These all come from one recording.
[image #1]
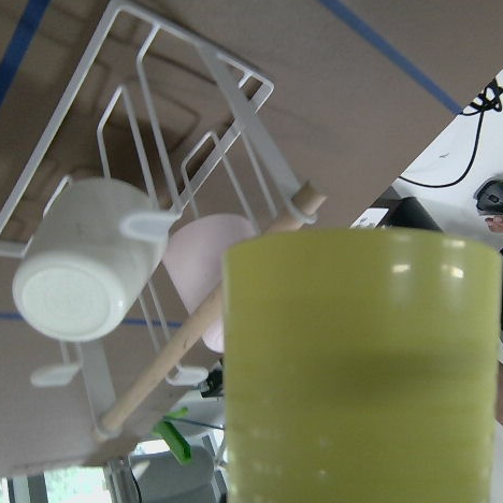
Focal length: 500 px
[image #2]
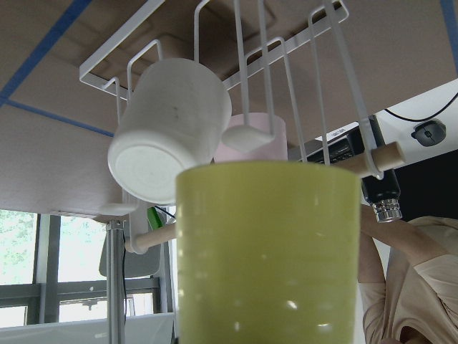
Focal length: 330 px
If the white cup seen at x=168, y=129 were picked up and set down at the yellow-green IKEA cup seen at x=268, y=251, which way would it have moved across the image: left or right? Right
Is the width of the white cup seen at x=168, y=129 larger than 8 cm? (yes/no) No
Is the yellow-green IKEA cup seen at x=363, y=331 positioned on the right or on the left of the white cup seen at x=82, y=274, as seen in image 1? Right
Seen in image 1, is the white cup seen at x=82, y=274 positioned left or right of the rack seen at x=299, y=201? Left
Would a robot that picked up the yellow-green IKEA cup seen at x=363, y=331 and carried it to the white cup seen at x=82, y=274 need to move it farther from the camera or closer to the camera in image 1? Farther
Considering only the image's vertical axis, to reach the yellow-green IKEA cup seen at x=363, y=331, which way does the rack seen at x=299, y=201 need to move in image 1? Down
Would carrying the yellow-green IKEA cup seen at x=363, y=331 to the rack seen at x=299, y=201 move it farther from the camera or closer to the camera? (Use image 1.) Farther
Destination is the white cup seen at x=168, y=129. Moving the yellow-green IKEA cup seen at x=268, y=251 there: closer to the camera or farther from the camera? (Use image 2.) Farther
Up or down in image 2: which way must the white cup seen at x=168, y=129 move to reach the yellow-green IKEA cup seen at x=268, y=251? Down
